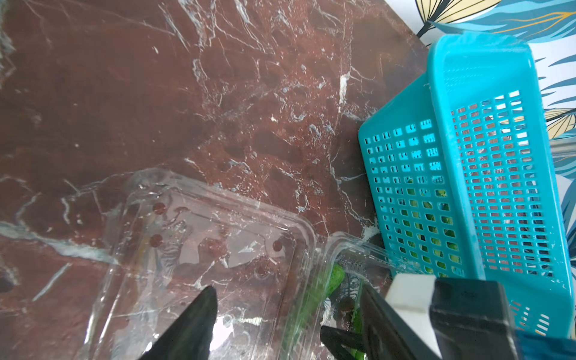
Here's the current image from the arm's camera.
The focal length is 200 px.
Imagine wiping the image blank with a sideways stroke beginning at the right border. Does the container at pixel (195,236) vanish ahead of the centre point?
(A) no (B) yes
A
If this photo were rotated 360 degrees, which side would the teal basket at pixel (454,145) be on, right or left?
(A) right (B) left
A
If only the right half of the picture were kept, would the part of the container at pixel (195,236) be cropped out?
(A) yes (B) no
A
